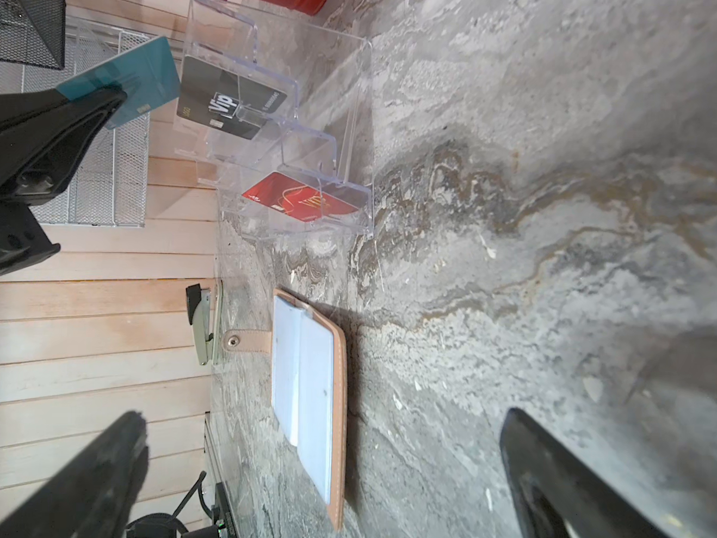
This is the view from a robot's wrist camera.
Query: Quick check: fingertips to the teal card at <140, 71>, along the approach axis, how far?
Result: Around 5.6 in
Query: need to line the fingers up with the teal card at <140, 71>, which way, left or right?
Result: Left
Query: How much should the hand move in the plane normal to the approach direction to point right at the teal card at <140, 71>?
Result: Left by 3.6 in; up by 2.7 in
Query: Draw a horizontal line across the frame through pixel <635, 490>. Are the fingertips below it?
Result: No
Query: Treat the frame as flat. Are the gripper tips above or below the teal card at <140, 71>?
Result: Below
